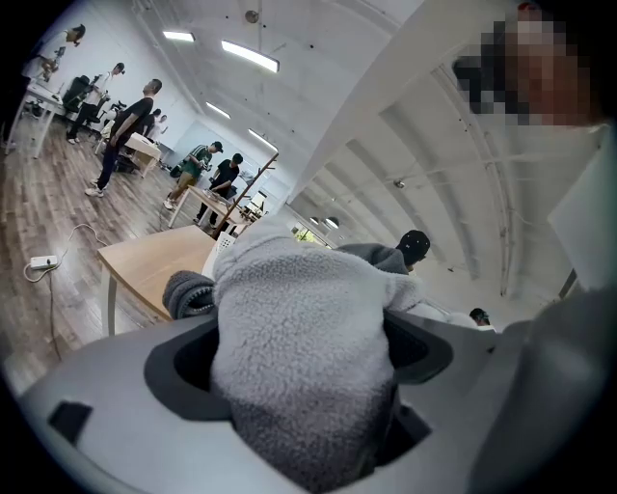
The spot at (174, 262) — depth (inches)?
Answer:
19.6 inches
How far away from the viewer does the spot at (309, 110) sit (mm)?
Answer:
2868 millimeters
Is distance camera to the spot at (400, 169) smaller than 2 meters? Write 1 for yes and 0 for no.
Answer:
0
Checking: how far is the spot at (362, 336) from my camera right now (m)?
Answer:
0.066 meters
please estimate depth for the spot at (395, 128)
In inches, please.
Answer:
74.9 inches
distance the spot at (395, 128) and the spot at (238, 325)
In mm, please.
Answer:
3171 millimeters
